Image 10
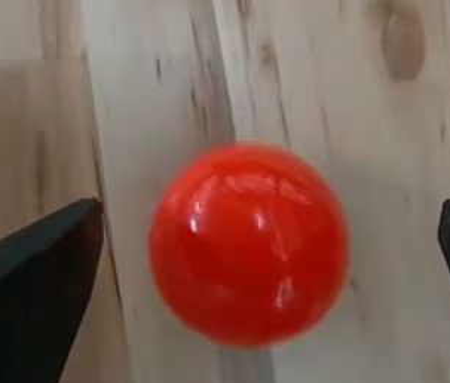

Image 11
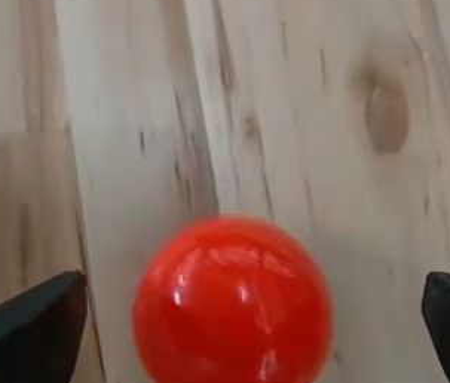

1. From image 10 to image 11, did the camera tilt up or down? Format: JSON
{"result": "up"}
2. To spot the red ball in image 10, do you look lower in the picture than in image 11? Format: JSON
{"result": "no"}
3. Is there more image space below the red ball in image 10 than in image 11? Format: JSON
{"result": "yes"}
